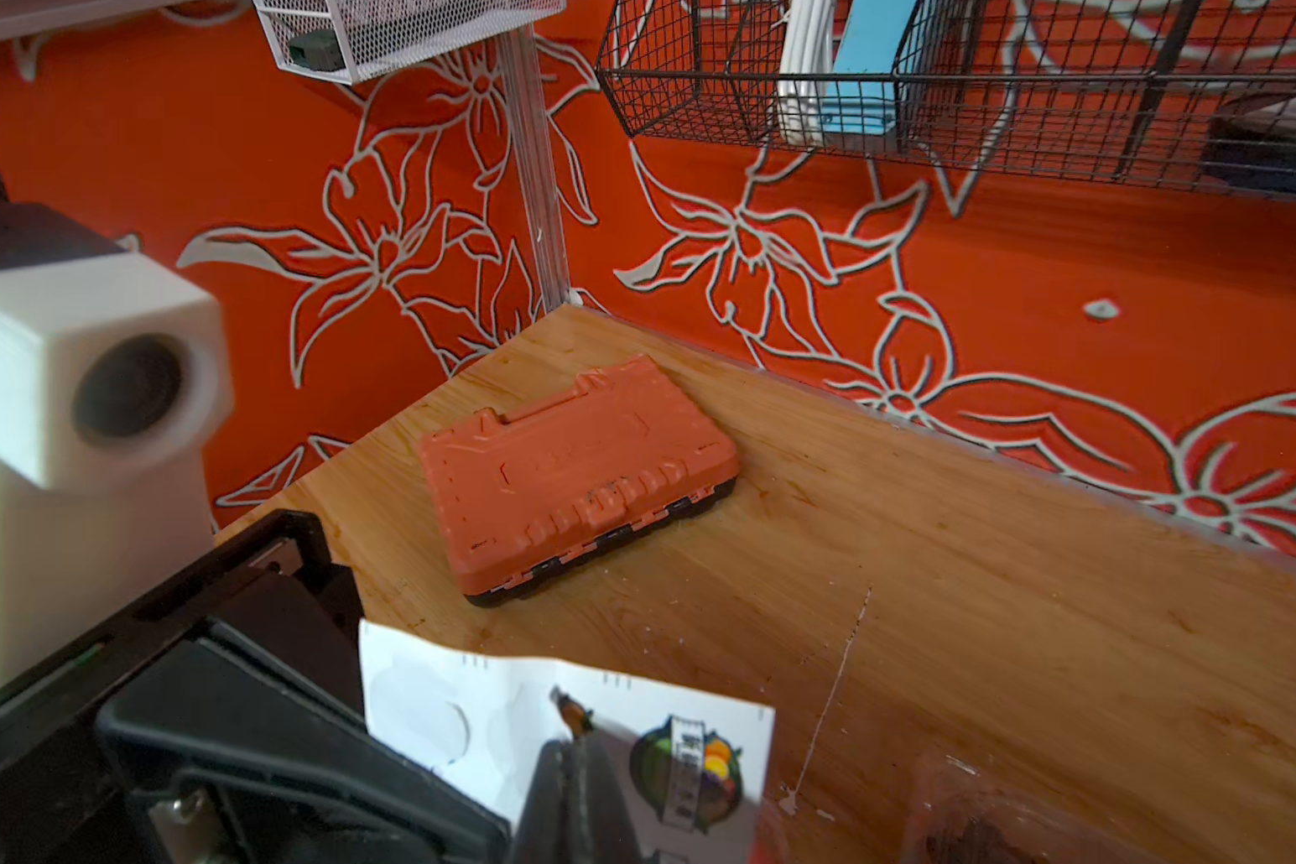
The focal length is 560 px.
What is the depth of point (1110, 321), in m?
0.451
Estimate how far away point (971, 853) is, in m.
0.271
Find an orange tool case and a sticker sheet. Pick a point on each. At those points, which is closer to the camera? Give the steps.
Orange tool case: pixel (555, 479), depth ≈ 50.8 cm
Sticker sheet: pixel (466, 714), depth ≈ 10.0 cm
Compare the depths: 10.0 < 50.8
Closer to the camera: sticker sheet
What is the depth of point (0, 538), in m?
0.106
